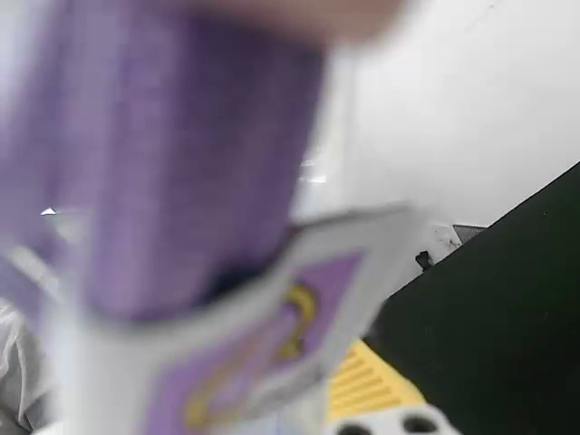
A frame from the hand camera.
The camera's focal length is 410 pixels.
more remote of the point at 560,17 and the point at 487,73:
the point at 487,73
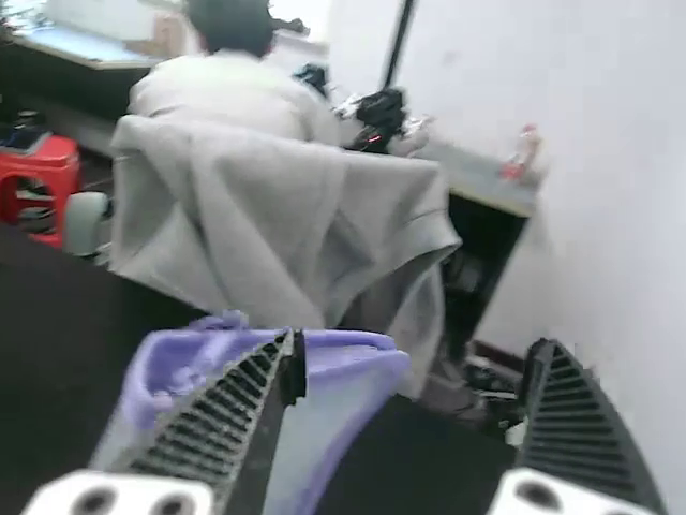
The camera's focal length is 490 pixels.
more remote of the point at 594,467 and the point at 16,71:
the point at 16,71
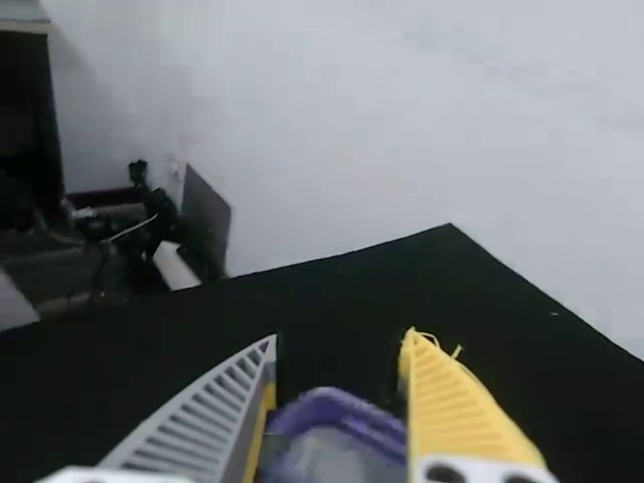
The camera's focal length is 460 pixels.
more remote of the point at 180,359 and the point at 33,415:
the point at 180,359
